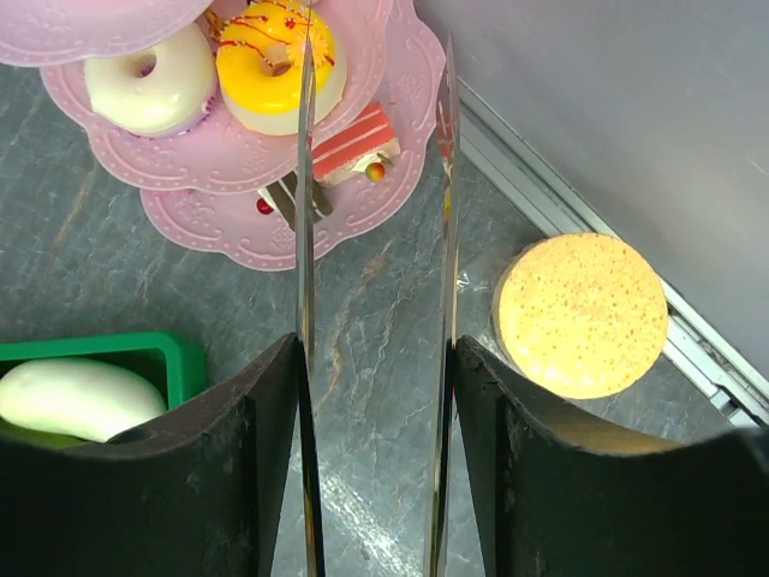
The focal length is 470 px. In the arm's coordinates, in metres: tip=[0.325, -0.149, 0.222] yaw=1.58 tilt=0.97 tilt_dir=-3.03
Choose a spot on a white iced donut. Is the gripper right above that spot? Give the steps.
White iced donut: pixel (156, 90)
Going straight down, the gripper lands at: (417, 333)
Offset right in the image ≈ -0.123 m
Offset up in the image ≈ 0.127 m
Image right, in the arm's axes = (cos(yaw), sin(yaw)) = (cos(1.58), sin(1.58)) = (-0.009, 1.000)
Image up, in the arm's axes = (-sin(yaw), cos(yaw)) = (-1.000, -0.009)
Move = offset right × image right + offset up × image up = -0.123 × (-0.009, 1.000) + 0.127 × (-1.000, -0.009) = (-0.126, -0.124) m
Target = tip + move = (0.325, -0.149) + (-0.126, -0.124) = (0.199, -0.273) m
Distance to move = √((-0.126)² + (-0.124)²) = 0.177 m
Lined up (within 0.02 m)? 0.177 ≥ 0.02, so no
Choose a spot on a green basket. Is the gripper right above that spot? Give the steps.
Green basket: pixel (172, 363)
Going straight down, the gripper lands at: (417, 333)
Offset right in the image ≈ -0.160 m
Offset up in the image ≈ -0.020 m
Image right, in the arm's axes = (cos(yaw), sin(yaw)) = (cos(1.58), sin(1.58)) = (-0.009, 1.000)
Image up, in the arm's axes = (-sin(yaw), cos(yaw)) = (-1.000, -0.009)
Move = offset right × image right + offset up × image up = -0.160 × (-0.009, 1.000) + (-0.020) × (-1.000, -0.009) = (0.021, -0.160) m
Target = tip + move = (0.325, -0.149) + (0.021, -0.160) = (0.346, -0.309) m
Distance to move = √(0.021² + (-0.160)²) = 0.161 m
Lined up (within 0.02 m)? 0.161 ≥ 0.02, so no
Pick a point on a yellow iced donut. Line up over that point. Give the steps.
Yellow iced donut: pixel (260, 57)
Going straight down, the gripper lands at: (417, 333)
Offset right in the image ≈ -0.070 m
Offset up in the image ≈ 0.143 m
Image right, in the arm's axes = (cos(yaw), sin(yaw)) = (cos(1.58), sin(1.58)) = (-0.009, 1.000)
Image up, in the arm's axes = (-sin(yaw), cos(yaw)) = (-1.000, -0.009)
Move = offset right × image right + offset up × image up = -0.070 × (-0.009, 1.000) + 0.143 × (-1.000, -0.009) = (-0.142, -0.071) m
Target = tip + move = (0.325, -0.149) + (-0.142, -0.071) = (0.183, -0.220) m
Distance to move = √((-0.142)² + (-0.071)²) = 0.159 m
Lined up to begin with (within 0.02 m)? 0.159 ≥ 0.02, so no
